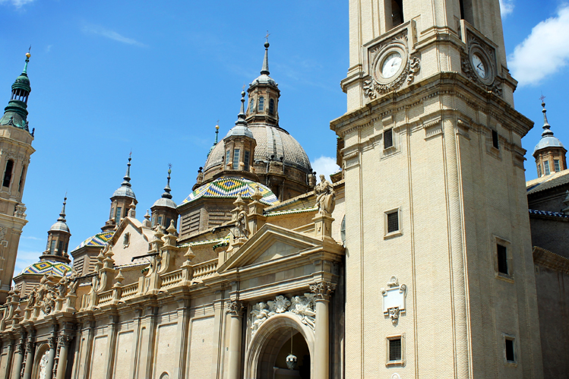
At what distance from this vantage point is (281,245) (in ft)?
84.3

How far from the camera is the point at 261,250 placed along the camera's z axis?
26.5 metres

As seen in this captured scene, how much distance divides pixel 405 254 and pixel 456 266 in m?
2.13

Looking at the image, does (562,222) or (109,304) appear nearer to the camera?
(562,222)

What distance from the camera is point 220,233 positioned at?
41.8 m

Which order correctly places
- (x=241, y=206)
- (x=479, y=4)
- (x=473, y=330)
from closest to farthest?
(x=473, y=330) → (x=479, y=4) → (x=241, y=206)

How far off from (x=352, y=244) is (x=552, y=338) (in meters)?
8.24

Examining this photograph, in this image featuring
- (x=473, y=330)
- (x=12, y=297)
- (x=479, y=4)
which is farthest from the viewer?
(x=12, y=297)

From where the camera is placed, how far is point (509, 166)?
23690 millimetres

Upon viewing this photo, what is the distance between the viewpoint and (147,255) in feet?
150

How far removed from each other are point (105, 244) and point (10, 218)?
14.9 m

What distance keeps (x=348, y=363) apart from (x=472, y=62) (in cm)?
1223

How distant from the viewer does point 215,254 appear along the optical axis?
122 feet

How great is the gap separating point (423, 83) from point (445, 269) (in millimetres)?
6820

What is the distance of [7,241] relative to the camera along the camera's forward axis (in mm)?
68411

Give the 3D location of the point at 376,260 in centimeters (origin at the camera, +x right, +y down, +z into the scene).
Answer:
(326, 253, 2231)

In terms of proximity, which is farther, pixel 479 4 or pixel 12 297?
pixel 12 297

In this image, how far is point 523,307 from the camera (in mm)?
21504

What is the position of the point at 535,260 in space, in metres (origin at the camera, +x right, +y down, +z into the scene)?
(9.47, 2.66, 23.61)

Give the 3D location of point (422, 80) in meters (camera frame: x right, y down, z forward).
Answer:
(4.95, -3.93, 22.55)

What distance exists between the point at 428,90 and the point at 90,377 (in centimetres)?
2649

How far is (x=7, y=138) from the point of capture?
2710 inches

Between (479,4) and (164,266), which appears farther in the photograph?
(164,266)
